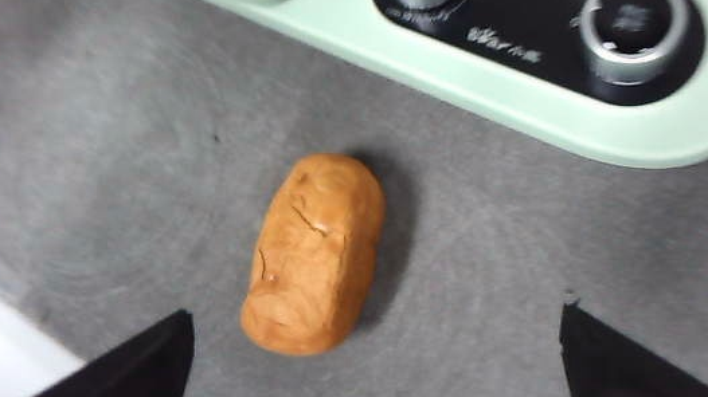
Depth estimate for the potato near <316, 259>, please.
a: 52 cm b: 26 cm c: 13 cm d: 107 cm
b: 26 cm
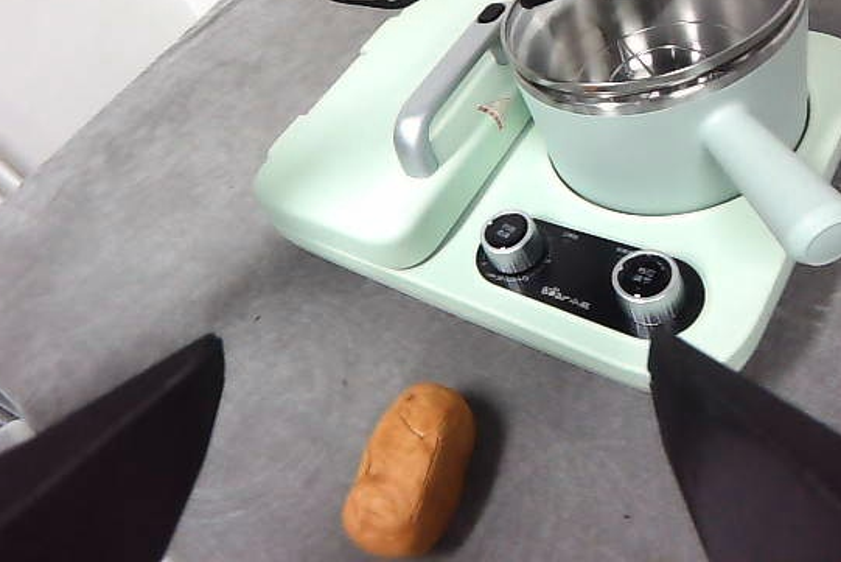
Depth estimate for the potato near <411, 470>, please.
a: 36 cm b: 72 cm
a: 36 cm
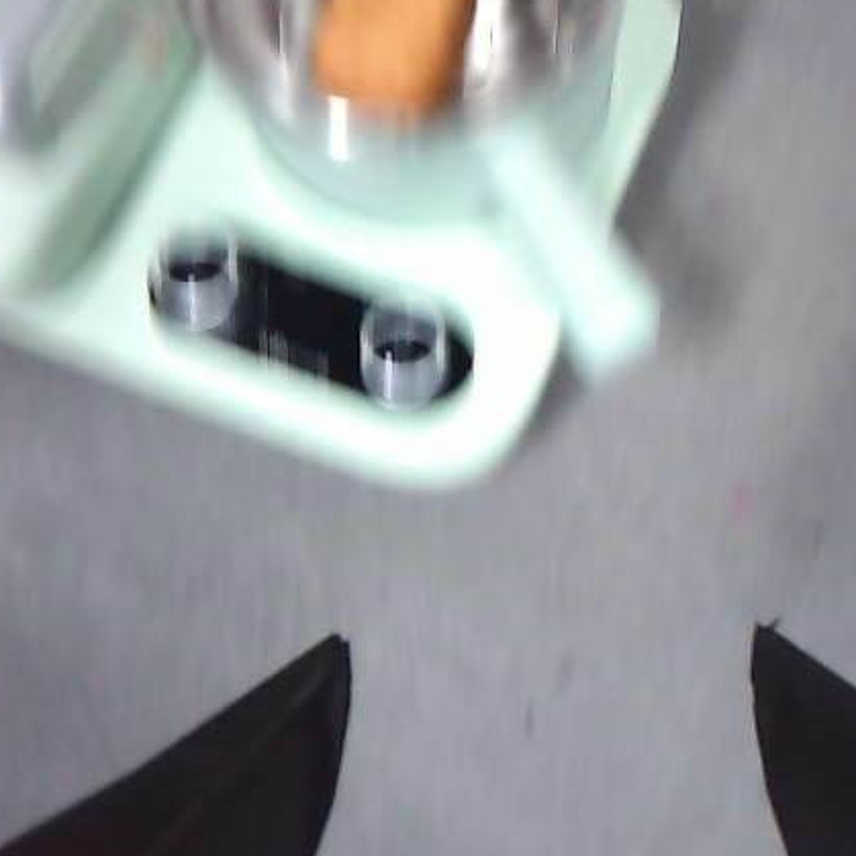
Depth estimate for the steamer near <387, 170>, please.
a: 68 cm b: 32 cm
b: 32 cm
